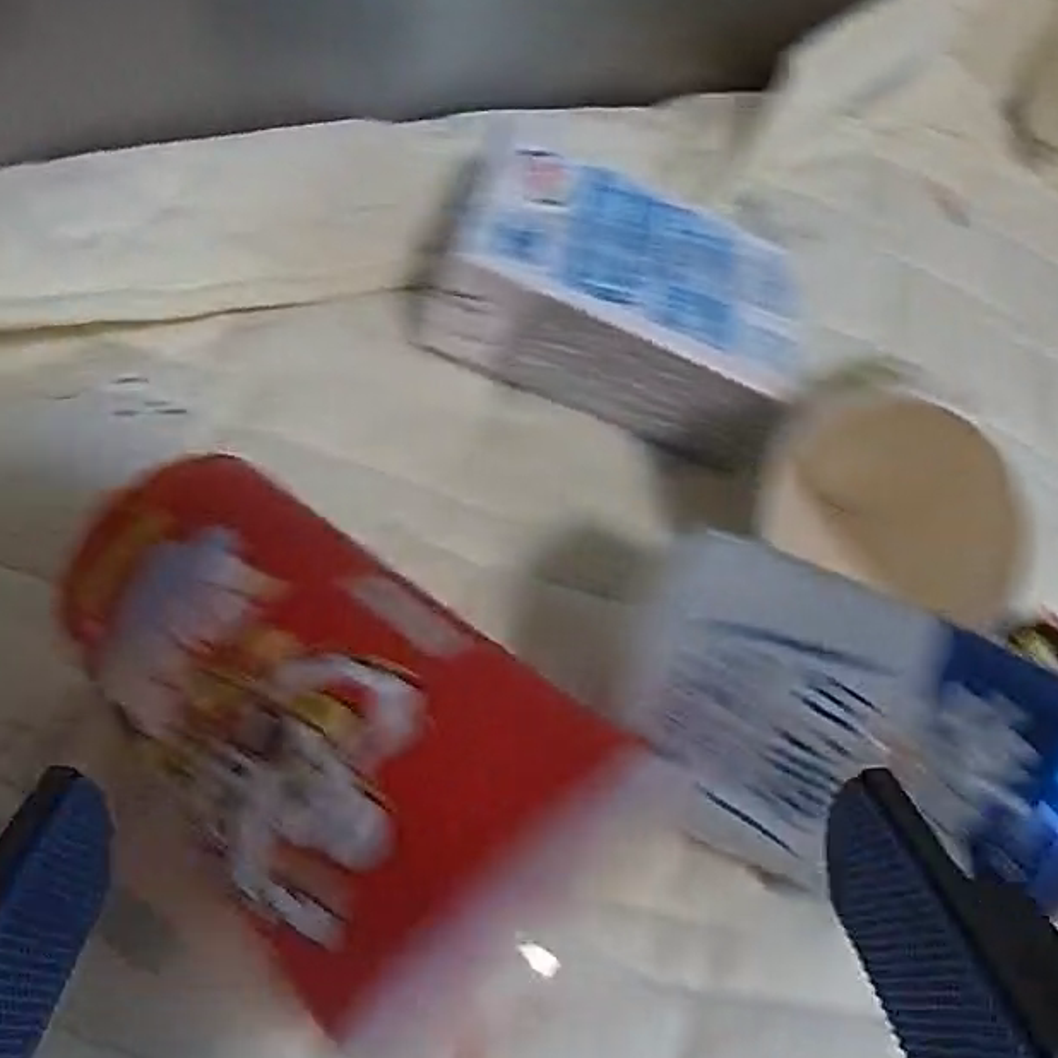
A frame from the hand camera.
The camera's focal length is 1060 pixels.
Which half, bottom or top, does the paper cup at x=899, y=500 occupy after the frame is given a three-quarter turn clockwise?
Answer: Top
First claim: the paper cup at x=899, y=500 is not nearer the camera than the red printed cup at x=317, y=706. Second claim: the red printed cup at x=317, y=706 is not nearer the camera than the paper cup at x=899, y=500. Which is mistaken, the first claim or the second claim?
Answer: The second claim
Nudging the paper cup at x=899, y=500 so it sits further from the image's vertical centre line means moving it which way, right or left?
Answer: Right
